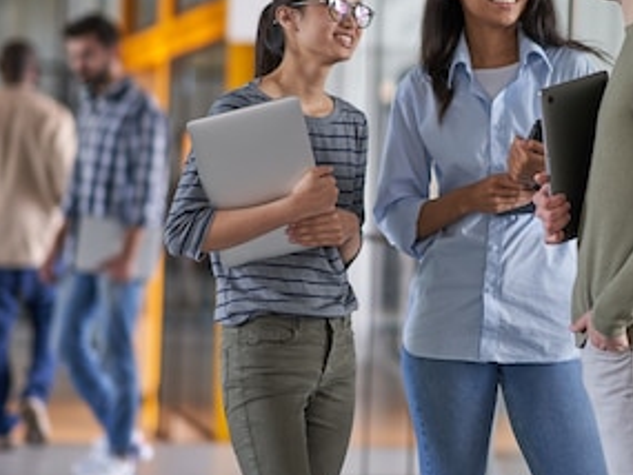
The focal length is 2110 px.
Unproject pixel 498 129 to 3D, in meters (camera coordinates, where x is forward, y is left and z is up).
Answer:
(4.34, -0.38, 0.22)

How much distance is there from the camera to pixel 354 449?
26.2 ft

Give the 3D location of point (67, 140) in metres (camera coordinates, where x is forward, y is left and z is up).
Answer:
(10.44, 1.22, 0.48)

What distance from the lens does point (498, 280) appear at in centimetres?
432

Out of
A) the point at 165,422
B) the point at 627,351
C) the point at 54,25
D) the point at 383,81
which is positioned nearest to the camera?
the point at 627,351

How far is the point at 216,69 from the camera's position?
37.0 ft

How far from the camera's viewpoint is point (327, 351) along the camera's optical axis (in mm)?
4138

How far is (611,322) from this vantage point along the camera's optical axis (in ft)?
11.6

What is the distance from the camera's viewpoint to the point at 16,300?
10.4m

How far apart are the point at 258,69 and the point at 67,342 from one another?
15.4 feet

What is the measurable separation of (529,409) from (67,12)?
1935 centimetres

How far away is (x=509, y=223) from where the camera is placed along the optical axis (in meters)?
4.36

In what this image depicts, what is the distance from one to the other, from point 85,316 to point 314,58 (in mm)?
4843

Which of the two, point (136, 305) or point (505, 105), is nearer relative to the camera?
point (505, 105)

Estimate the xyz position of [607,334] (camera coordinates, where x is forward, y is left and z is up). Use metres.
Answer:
(3.56, -0.49, -0.16)

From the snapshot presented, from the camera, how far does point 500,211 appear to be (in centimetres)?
420

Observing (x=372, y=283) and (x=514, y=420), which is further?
(x=372, y=283)

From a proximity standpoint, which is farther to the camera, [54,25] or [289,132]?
[54,25]

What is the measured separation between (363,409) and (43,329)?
9.57 ft

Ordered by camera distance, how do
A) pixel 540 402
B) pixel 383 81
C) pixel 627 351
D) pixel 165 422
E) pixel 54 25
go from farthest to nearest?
pixel 54 25
pixel 165 422
pixel 383 81
pixel 540 402
pixel 627 351

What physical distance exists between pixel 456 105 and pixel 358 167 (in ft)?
0.89

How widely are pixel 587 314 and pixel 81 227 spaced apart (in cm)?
534

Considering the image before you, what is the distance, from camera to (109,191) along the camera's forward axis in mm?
8736
